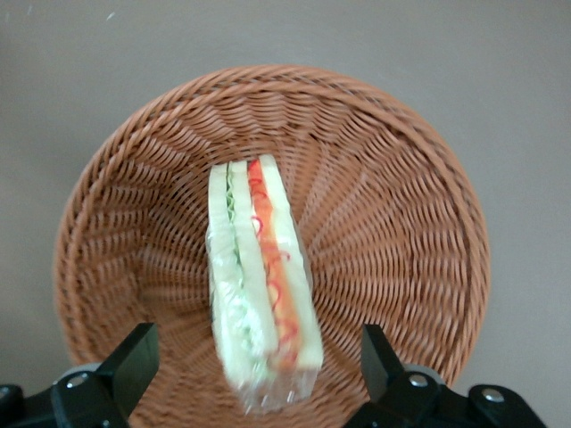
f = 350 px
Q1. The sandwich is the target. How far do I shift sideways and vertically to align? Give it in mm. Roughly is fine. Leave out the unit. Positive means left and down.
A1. 2, -14

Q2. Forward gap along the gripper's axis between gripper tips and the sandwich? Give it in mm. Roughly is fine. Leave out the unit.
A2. 21

